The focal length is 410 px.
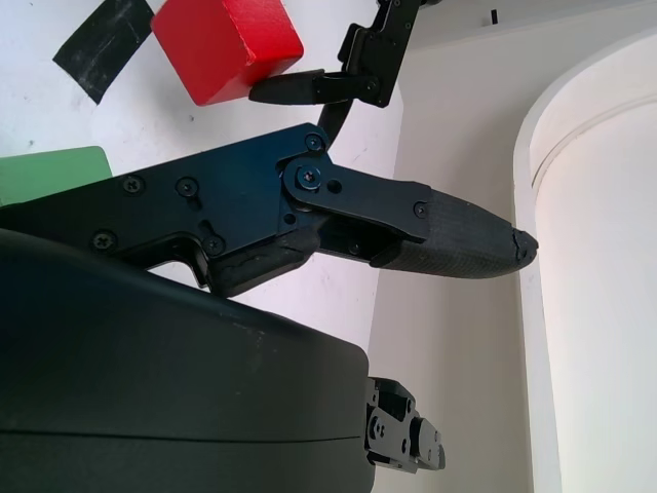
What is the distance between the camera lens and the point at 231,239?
8.1 cm

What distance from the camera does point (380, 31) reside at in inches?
10.40

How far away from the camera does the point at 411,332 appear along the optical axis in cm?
71.6

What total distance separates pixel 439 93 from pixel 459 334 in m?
0.601

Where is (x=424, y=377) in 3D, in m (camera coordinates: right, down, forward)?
(0.148, 0.218, 0.679)

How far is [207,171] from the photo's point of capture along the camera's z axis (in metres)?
0.082

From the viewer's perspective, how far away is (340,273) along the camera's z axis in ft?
1.871

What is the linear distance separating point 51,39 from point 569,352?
0.795m

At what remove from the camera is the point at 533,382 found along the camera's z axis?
22.83 inches

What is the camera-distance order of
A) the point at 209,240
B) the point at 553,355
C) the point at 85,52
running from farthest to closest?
1. the point at 553,355
2. the point at 85,52
3. the point at 209,240

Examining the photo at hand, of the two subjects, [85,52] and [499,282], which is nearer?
[85,52]

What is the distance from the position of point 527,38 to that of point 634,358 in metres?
0.795

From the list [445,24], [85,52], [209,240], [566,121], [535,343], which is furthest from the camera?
[445,24]

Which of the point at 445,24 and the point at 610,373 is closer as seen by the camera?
the point at 610,373

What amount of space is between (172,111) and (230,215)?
0.239 meters

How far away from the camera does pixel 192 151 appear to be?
301 millimetres

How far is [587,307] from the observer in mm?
729

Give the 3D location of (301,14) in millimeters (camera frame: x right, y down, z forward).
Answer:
(-41, -271, 466)

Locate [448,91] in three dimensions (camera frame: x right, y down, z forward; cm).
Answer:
(27.3, -38.2, 98.6)

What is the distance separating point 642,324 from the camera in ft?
2.268

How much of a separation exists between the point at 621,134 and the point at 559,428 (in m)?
0.662

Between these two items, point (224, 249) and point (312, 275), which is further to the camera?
point (312, 275)
